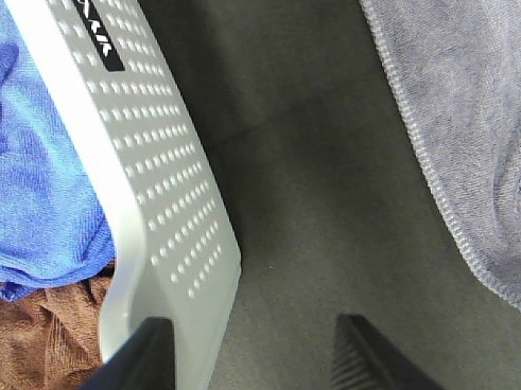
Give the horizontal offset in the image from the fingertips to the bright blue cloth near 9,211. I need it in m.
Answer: 0.120 m to the left
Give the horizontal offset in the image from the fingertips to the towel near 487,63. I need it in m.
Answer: 0.127 m to the right
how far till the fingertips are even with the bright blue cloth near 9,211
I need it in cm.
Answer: 15.0 cm
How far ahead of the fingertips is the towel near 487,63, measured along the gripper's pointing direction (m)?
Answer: 0.184 m
